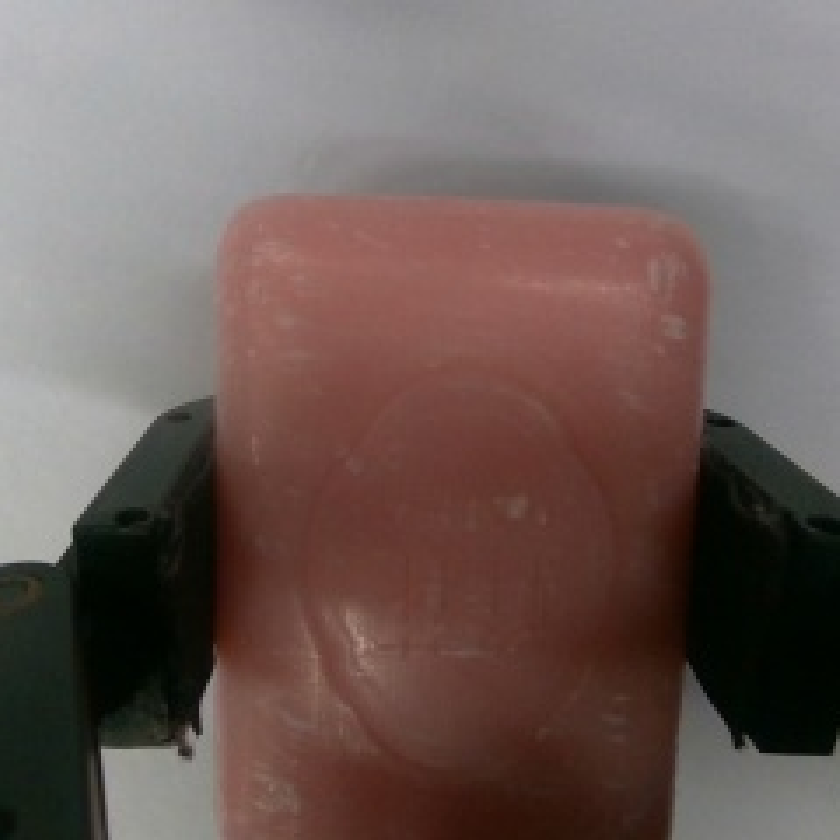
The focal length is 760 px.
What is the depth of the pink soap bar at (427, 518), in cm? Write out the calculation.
Physical span ≈ 4.8 cm
Edges: (222, 518), (691, 518)
Span in pixels = 691 − 222 = 469 px
Depth = focal length × physical span / span in pixels = 760 × 4.8 / 469 = 7.8 cm
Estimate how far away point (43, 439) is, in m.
0.122
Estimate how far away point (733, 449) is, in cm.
8.3
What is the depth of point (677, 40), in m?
0.112
